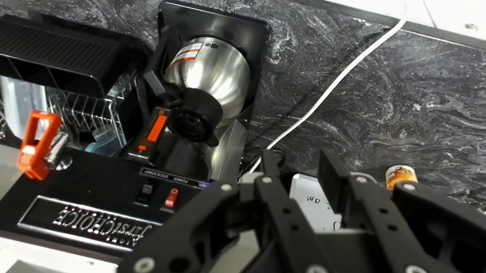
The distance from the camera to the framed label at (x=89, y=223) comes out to 10.6 in.
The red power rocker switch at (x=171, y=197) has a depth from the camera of 11.9 in.
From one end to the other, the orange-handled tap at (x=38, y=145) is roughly 2.5 in.
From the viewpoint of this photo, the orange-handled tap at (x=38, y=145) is 10.1 in away.
